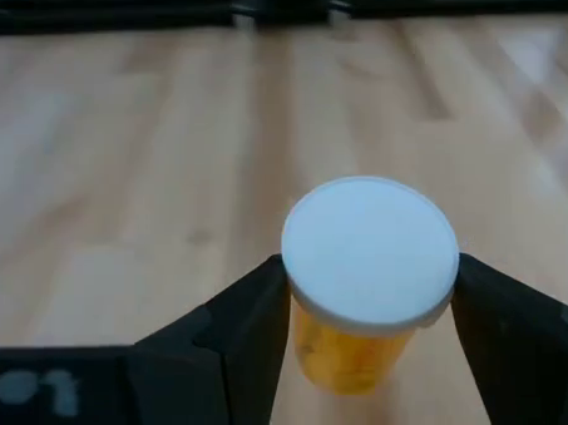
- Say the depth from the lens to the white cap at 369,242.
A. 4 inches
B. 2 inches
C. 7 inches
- A
